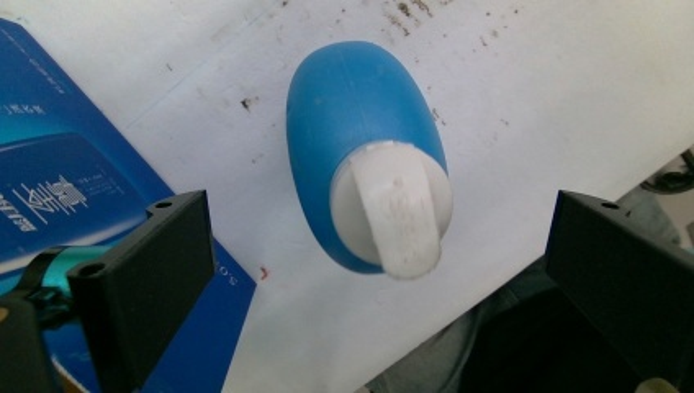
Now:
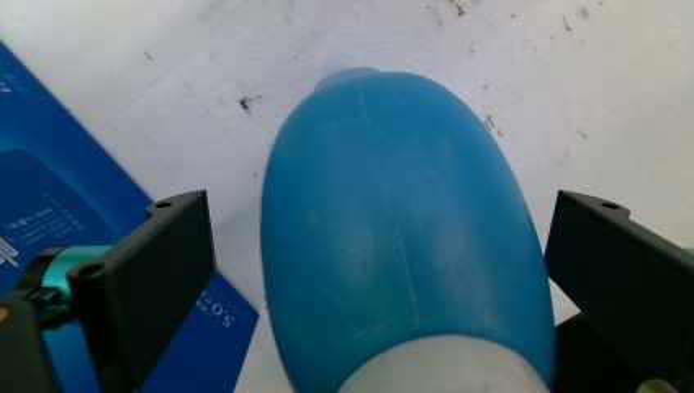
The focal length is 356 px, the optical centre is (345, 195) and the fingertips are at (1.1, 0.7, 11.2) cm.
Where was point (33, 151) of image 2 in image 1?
[83, 135]
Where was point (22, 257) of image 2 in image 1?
[89, 202]
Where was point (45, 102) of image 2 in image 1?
[85, 103]
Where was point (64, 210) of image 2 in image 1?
[110, 178]
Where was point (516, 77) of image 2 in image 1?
[451, 80]
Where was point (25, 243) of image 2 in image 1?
[89, 194]
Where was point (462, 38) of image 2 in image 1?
[409, 51]
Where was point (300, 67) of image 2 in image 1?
[288, 75]
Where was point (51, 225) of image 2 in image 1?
[103, 186]
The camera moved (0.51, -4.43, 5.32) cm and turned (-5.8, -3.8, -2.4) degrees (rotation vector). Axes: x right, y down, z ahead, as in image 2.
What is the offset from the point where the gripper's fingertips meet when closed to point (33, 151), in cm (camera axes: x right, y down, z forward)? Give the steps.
Match in image 1: (83, 135)
Lens distortion: small
With the camera's turn undone = (83, 135) rotated by (5.8, 3.8, 2.4) degrees = (116, 90)
Disparity in x = 116 − 33 = 83 px
Pixels from centre = 116 − 345 = -229 px
Depth = (focal length × move right − pixels from centre × move ahead) / disparity = (356 × 0.51 − (-229) × 5.32) / 83 = (181.56 − (-1218.28)) / 83 = 1399.84 / 83 = 16.9 cm
Right of the camera ≈ -15.0 cm
Down from the camera ≈ -2.1 cm
Offset = (right, down, depth) − fingertips = (-15.0, -2.1, 16.9) − (1.1, 0.7, 11.2) = (-16.1, -2.8, 5.7) cm
Between the fingers? no
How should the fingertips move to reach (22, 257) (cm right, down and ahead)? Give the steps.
Match in image 1: (89, 202)
Lens distortion: small
With the camera's turn undone = (89, 202) rotated by (5.8, 3.8, 2.4) degrees = (123, 157)
Disparity in x = 123 − 22 = 101 px
Pixels from centre = 123 − 345 = -222 px
Depth = (focal length × move right − pixels from centre × move ahead) / disparity = (356 × 0.51 − (-222) × 5.32) / 101 = (181.56 − (-1181.04)) / 101 = 1362.6 / 101 = 13.5 cm
Right of the camera ≈ -12.4 cm
Down from the camera ≈ 2.4 cm
Offset = (right, down, depth) − fingertips = (-12.4, 2.4, 13.5) − (1.1, 0.7, 11.2) = (-13.5, 1.7, 2.3) cm
Between the fingers? no
